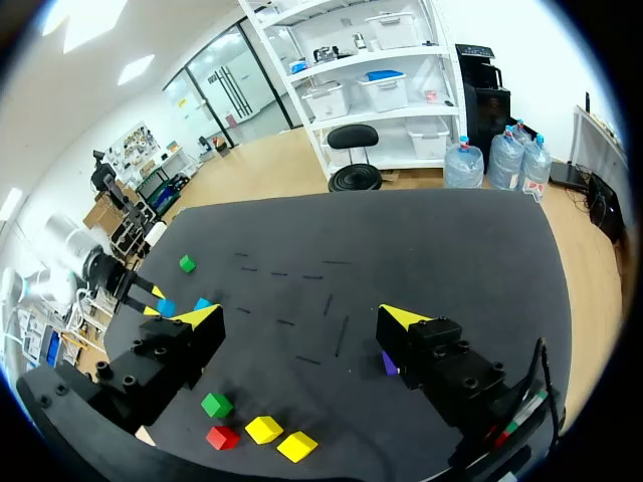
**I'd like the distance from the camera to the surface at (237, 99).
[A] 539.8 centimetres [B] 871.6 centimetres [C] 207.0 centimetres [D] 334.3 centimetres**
D

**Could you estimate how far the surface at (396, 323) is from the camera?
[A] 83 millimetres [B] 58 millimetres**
A

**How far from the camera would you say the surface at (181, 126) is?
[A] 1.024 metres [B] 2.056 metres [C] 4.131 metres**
C

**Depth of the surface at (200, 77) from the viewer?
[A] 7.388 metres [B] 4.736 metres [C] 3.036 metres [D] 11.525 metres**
C

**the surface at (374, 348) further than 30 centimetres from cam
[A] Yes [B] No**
B

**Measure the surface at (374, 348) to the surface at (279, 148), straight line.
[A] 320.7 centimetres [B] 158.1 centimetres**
A

